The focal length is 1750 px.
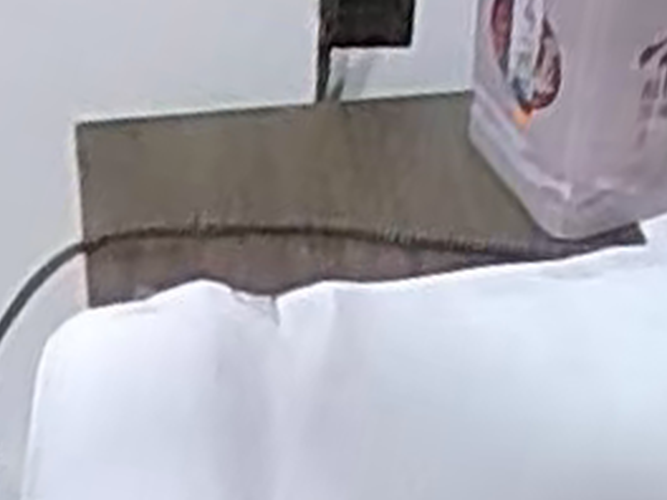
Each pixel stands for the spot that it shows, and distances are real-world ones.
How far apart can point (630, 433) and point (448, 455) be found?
0.059m

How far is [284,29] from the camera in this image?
62.8cm

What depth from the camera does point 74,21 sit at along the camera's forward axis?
2.021ft

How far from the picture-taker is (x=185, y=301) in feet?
1.851

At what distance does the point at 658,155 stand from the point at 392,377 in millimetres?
114

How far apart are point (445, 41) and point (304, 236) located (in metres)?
0.093

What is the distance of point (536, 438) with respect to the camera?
558 mm

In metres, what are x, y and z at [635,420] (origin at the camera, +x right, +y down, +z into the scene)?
(0.097, 0.055, 0.556)

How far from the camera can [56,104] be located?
633 mm

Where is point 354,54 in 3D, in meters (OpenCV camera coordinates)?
(0.008, -0.073, 0.654)

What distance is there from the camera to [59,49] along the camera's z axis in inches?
24.51

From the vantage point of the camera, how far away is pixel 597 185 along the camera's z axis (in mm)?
573

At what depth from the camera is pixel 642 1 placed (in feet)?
1.714

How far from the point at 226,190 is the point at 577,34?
0.163m

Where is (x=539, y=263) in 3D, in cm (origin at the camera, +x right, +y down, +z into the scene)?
(6.8, 0.5, 57.5)

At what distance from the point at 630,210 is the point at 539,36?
7.1cm

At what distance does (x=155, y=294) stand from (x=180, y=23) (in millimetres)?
107

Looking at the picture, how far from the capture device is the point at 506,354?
56.1 centimetres
